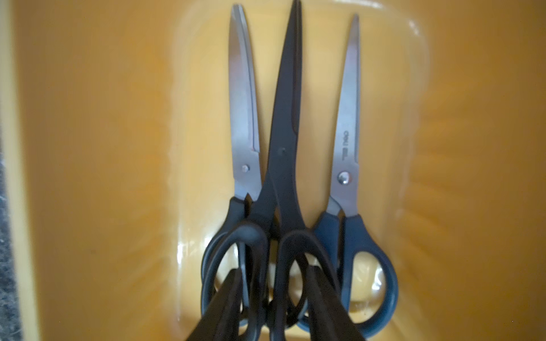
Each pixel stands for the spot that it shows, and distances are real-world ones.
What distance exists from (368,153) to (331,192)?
31 mm

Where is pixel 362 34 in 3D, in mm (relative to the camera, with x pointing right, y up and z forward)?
(49, 68, 102)

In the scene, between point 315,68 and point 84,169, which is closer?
point 84,169

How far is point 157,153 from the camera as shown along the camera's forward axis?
0.344ft

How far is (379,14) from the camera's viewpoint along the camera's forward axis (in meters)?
0.099

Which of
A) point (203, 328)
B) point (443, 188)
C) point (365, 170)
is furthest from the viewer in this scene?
point (365, 170)

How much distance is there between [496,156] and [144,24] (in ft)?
0.500

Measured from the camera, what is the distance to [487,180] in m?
0.073

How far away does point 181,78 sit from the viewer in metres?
0.108

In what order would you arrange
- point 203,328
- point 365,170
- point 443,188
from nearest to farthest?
point 203,328, point 443,188, point 365,170

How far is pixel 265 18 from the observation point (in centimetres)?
10.2

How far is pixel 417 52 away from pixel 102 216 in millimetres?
167

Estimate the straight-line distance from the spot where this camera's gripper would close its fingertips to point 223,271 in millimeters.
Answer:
40

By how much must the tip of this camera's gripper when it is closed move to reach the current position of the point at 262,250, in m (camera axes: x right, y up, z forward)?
(-0.005, 0.012, 0.004)

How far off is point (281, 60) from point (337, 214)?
83 millimetres

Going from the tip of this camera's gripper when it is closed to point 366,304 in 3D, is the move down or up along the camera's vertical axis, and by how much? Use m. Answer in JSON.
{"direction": "down", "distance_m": 0.028}

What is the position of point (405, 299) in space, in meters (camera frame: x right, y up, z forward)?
(0.073, -0.066, 0.104)

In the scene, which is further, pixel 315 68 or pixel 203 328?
pixel 315 68

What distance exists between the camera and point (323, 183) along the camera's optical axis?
11.4 cm

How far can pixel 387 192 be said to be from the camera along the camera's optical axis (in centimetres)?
11.5

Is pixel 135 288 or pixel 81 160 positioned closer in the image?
pixel 81 160

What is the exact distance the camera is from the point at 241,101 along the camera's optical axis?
4.10 inches

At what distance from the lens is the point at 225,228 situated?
110mm

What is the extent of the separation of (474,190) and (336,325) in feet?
0.244

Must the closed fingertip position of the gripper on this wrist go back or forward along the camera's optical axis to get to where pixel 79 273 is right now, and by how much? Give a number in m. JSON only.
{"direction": "back", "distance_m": 0.022}

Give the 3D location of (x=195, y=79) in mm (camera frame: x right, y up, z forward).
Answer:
(-43, 48, 108)

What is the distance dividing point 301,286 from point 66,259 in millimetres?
112
